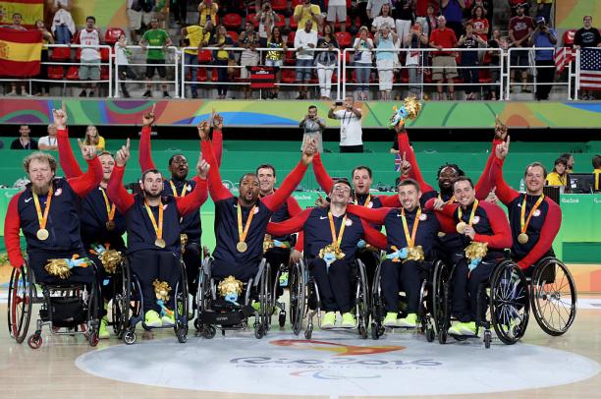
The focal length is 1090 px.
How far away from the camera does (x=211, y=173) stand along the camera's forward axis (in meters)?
9.06

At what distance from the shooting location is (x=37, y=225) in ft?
27.9

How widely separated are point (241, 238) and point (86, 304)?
1333 mm

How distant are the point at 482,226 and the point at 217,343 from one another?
2.32m

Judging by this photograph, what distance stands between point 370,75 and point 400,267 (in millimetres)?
9601

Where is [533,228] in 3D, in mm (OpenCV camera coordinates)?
(1982, 246, 9281)

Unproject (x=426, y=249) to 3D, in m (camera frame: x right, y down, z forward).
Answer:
(1.02, 0.40, 8.80)

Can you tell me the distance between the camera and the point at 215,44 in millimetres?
17438

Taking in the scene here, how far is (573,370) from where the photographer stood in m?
7.61

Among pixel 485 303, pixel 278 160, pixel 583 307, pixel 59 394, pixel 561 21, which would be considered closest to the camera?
pixel 59 394

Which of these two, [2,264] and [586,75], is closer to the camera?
[2,264]

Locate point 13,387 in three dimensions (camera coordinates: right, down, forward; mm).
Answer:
(-1781, 1166, 6773)

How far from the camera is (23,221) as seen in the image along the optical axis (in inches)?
337

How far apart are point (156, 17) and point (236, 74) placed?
2.01m

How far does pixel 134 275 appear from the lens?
27.7 ft

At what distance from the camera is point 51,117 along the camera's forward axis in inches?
671

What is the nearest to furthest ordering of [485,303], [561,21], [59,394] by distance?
[59,394], [485,303], [561,21]

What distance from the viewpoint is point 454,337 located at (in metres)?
8.73

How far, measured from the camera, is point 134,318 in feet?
27.6

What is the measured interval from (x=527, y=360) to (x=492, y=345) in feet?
2.28

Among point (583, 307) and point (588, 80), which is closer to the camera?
point (583, 307)

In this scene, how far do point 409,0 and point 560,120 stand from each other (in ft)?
10.7

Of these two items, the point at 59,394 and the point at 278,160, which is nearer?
the point at 59,394
